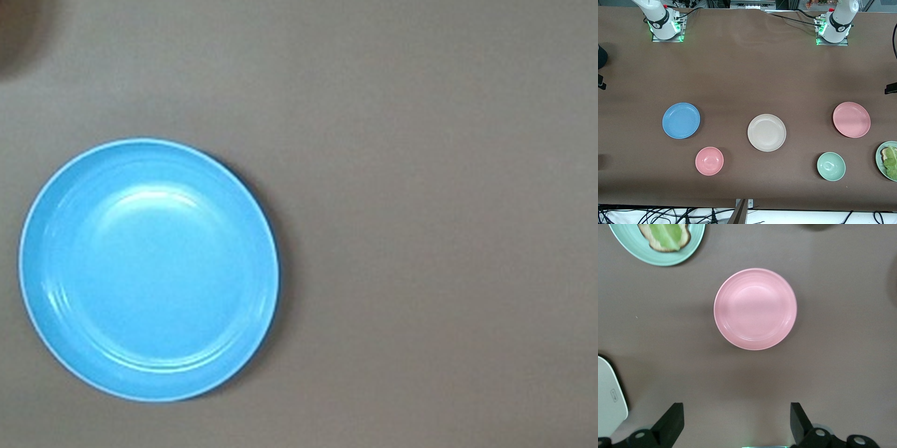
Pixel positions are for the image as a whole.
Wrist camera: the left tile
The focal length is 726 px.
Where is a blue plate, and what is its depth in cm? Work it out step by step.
Pixel: (150, 269)
Opposite edges: (149, 139), (149, 400)
Span in pixels = 400 - 139 = 261 px
Actual span ≈ 20.0 cm
Depth = focal length * actual span / span in pixels = 726 * 20.0 / 261 = 55.6 cm
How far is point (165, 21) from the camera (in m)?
0.535
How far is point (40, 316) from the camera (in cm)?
55.6
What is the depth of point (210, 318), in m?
0.560
